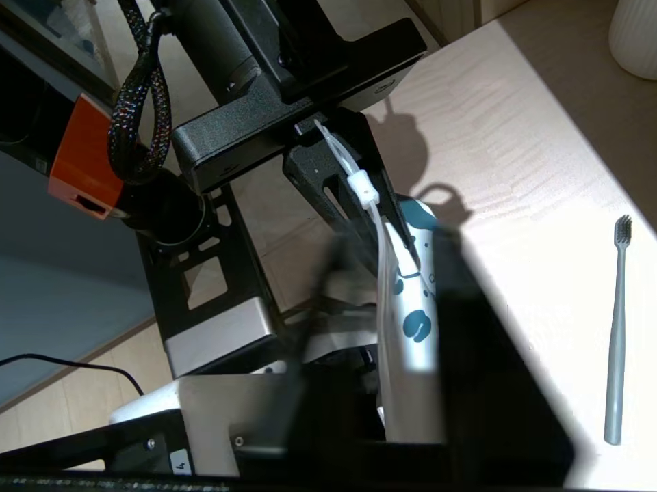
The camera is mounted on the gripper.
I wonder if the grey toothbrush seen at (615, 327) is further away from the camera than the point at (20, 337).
No
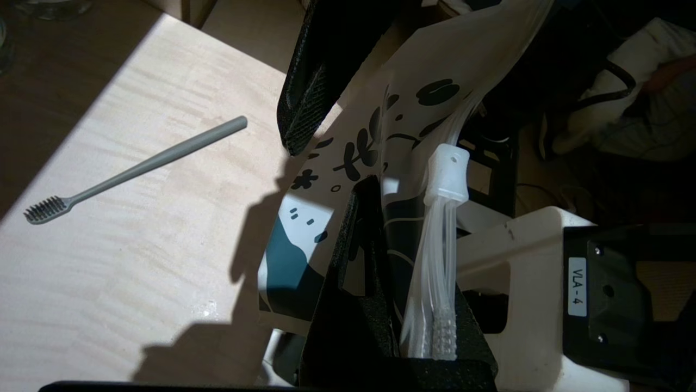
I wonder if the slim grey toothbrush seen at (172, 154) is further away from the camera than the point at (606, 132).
No
